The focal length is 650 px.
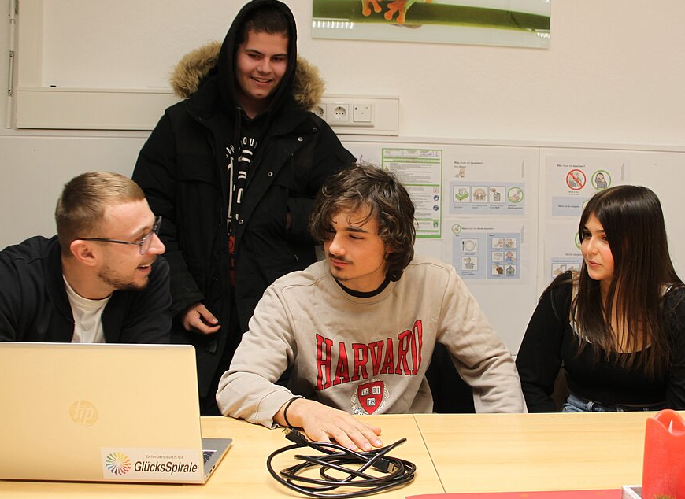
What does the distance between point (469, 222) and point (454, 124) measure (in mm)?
381

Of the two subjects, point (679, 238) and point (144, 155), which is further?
point (679, 238)

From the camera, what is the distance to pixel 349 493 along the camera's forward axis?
1014mm

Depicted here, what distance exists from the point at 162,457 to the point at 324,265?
80 centimetres

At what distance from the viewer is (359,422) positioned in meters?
1.30

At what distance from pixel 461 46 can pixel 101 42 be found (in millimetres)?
1330

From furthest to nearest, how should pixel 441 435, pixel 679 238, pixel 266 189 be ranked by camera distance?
pixel 679 238, pixel 266 189, pixel 441 435

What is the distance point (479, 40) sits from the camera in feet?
8.17

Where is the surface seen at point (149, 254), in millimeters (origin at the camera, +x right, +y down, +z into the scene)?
(-458, 12, 1554)

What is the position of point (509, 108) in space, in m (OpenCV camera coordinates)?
(0.65, -0.55, 2.52)

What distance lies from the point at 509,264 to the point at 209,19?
145 centimetres

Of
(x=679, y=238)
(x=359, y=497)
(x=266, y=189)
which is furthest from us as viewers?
(x=679, y=238)

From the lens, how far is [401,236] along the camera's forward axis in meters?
1.66

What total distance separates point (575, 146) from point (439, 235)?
0.64 m

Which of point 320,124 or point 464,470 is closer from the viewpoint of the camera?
point 464,470

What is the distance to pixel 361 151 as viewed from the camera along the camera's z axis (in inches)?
96.0

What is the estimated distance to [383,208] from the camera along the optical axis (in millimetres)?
1668

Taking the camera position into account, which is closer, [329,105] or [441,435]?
[441,435]

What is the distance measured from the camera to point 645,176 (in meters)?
2.55

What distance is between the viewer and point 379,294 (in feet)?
5.56

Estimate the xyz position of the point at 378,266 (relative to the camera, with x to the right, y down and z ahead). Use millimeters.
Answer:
(93, 44, 1676)

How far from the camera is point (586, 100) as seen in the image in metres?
2.56

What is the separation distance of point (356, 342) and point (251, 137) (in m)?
0.89
